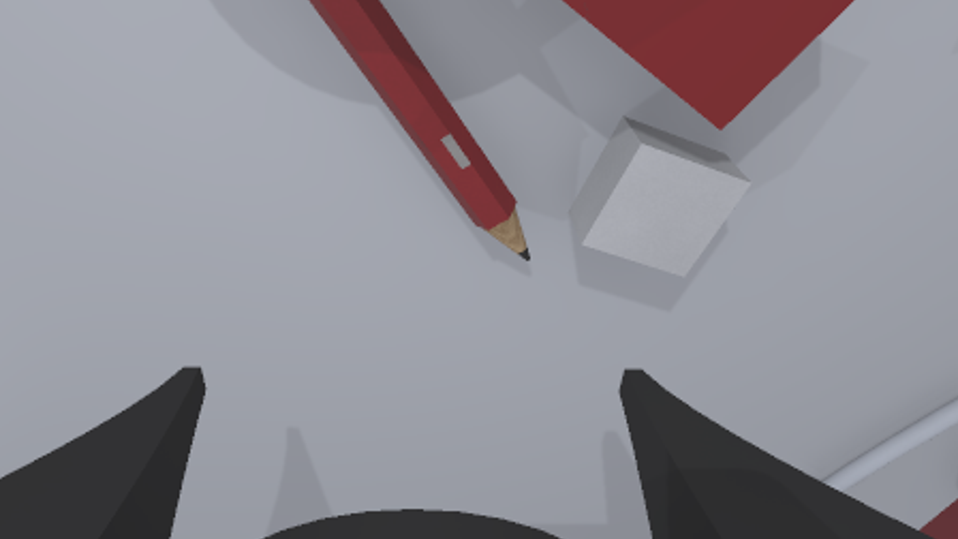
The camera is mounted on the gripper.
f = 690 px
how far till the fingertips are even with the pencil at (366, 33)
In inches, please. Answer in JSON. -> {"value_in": 1.1}
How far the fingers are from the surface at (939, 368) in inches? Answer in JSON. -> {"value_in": 6.3}
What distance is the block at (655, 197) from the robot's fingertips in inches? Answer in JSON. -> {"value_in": 2.5}
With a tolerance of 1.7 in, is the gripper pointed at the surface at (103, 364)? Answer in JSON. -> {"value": false}
